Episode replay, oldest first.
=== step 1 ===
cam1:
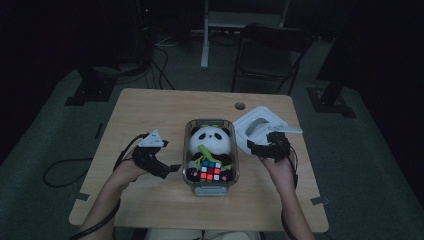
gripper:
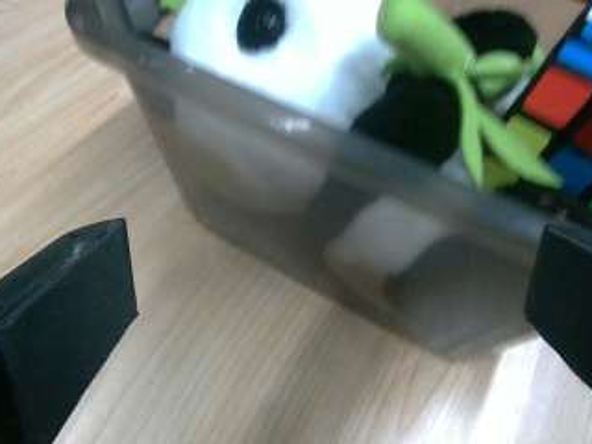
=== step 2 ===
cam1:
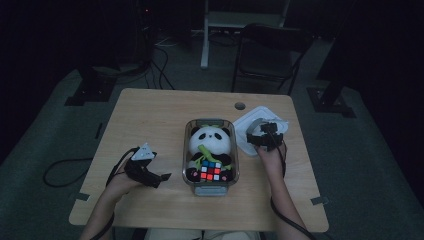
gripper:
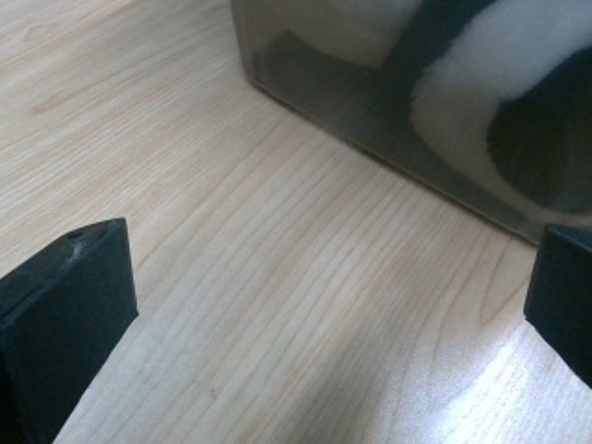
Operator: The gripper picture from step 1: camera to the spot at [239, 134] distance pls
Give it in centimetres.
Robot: The range from the camera to the spot at [239, 134] is 15.0 centimeters.
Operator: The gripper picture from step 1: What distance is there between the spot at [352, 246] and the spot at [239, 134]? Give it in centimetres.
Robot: Going straight from the spot at [352, 246] to the spot at [239, 134] covers 6.5 centimeters.
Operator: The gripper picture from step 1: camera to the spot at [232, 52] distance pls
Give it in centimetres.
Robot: From where the picture was taken, the spot at [232, 52] is about 15.8 centimeters away.
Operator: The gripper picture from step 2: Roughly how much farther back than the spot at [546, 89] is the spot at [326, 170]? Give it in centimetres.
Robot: The depth of the spot at [326, 170] exceeds that of the spot at [546, 89] by 7.1 centimeters.
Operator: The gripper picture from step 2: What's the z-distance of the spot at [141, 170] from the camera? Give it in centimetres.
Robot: Relative to the camera, the spot at [141, 170] sits at a depth of 18.5 centimeters.
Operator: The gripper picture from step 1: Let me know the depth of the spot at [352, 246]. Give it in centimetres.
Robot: From where the picture was taken, the spot at [352, 246] is about 16.9 centimeters away.
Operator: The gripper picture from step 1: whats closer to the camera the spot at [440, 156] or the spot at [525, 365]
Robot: Of the spot at [440, 156] and the spot at [525, 365], the one in front from the camera's view is the spot at [440, 156].
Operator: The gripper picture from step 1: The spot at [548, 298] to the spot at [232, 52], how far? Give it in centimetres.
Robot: distance from the spot at [548, 298] to the spot at [232, 52] is roughly 13.6 centimeters
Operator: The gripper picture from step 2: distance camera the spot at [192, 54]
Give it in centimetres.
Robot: Along the camera's viewing axis, the spot at [192, 54] is 23.0 centimeters out.
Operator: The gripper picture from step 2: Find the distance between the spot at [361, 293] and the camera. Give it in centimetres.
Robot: The spot at [361, 293] appears at a camera distance of 16.0 centimeters.
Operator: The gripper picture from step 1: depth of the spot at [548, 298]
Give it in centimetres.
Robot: The range from the camera to the spot at [548, 298] is 8.5 centimeters.
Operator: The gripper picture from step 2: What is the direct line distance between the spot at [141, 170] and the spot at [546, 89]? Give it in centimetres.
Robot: Measured in 3D, the distance from the spot at [141, 170] to the spot at [546, 89] is 16.1 centimeters.
